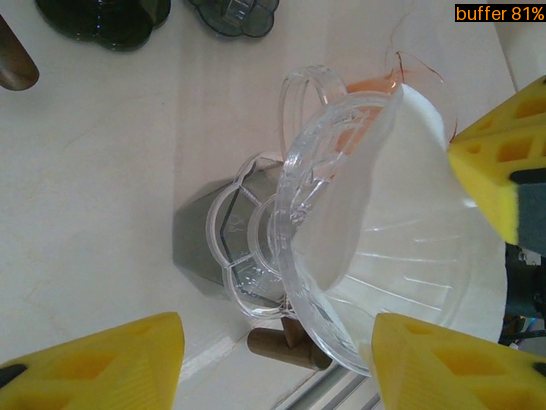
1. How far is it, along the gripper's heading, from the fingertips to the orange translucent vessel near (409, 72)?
38.0 cm
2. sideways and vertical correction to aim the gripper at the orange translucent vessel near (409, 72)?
right: 16.7 cm; up: 4.1 cm
